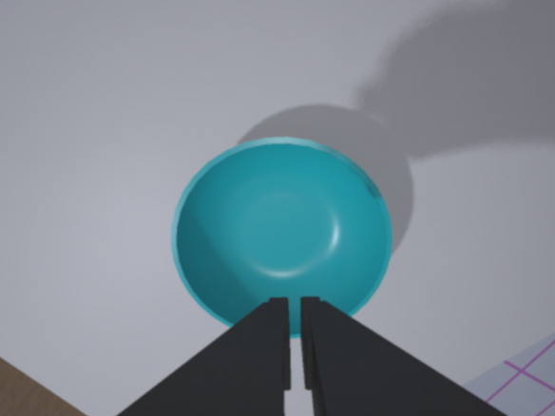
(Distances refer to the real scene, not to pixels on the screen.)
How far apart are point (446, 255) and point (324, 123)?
123 millimetres

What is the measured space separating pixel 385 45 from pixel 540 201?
142mm

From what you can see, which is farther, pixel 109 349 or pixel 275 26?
pixel 109 349

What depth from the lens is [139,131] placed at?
0.185 meters

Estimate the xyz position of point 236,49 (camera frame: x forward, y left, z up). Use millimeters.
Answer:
(170, 23, 88)

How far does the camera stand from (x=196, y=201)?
17.2 centimetres

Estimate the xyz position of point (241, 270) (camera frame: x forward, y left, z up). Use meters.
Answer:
(0.204, 0.024, -0.042)

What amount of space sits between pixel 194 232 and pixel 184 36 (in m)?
0.110

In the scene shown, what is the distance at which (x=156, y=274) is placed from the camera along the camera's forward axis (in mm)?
215

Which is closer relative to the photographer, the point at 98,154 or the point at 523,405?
the point at 98,154

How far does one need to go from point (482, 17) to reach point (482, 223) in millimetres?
121

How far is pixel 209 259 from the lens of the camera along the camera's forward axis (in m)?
0.193

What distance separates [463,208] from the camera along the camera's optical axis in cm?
19.6

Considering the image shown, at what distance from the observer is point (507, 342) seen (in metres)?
0.228

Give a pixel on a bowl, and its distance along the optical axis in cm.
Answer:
[280, 230], 19.8 cm

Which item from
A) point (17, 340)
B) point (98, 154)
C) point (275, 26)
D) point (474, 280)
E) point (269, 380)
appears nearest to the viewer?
point (269, 380)

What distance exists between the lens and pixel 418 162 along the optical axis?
18.7 centimetres

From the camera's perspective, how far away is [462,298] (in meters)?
0.217
